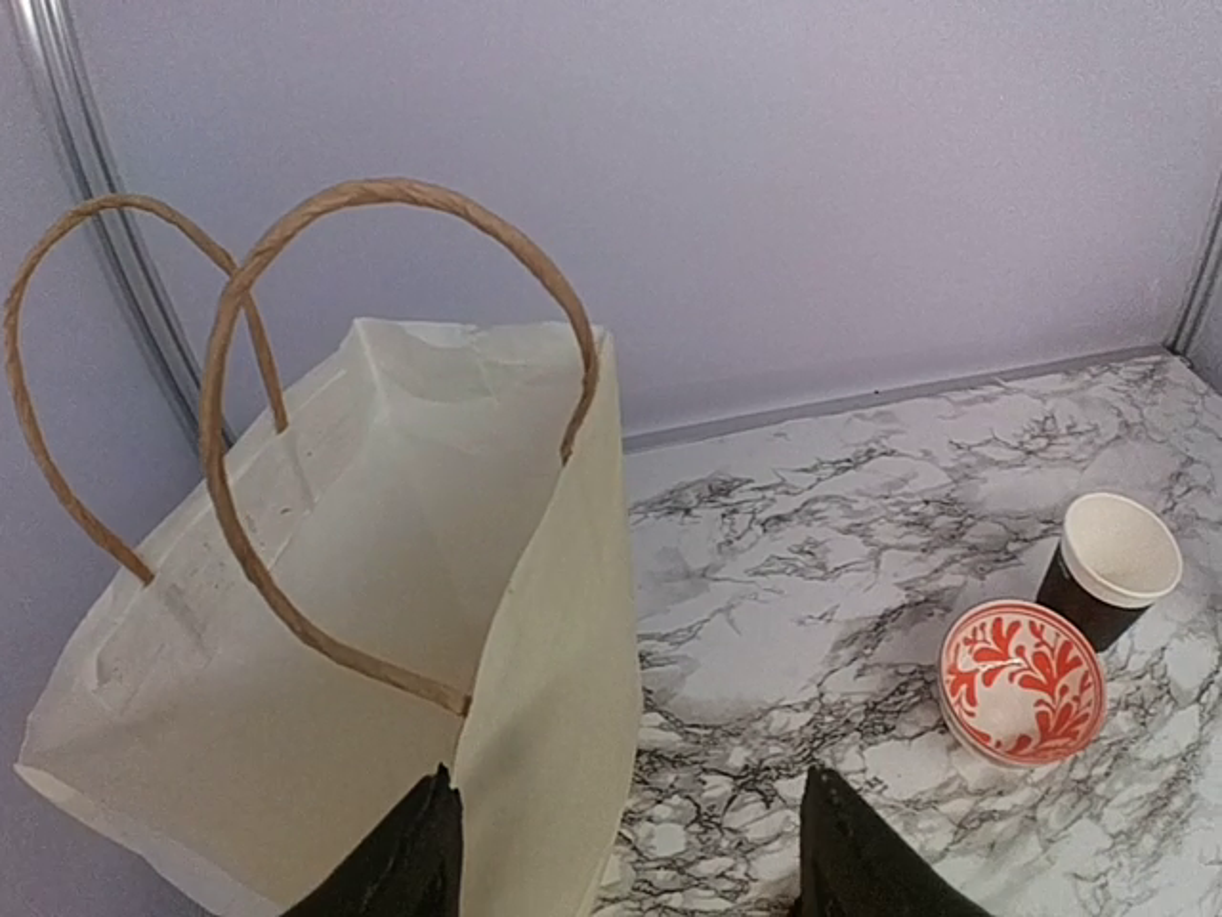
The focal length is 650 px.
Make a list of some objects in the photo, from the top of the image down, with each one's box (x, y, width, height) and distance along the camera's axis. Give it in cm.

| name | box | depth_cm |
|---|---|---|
| black and white cup | [1037, 493, 147, 158] | 34.2 |
| red patterned bowl | [939, 600, 167, 166] | 35.7 |

